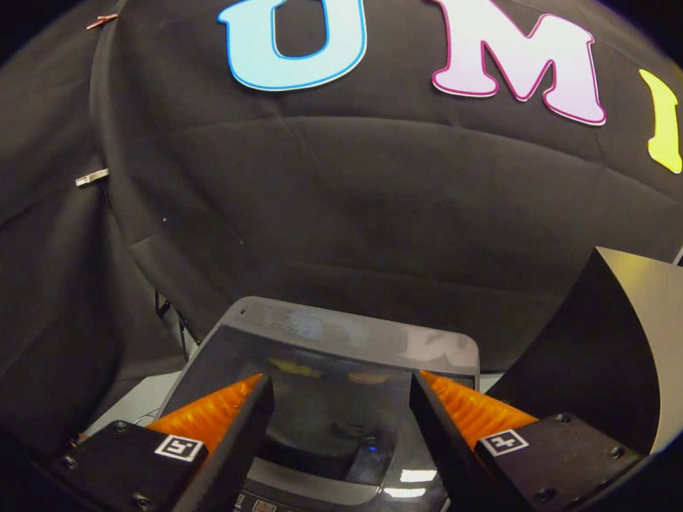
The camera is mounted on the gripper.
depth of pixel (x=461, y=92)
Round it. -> ~15in
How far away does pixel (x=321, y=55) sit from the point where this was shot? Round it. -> ~15in
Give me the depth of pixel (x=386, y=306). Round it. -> ~28in
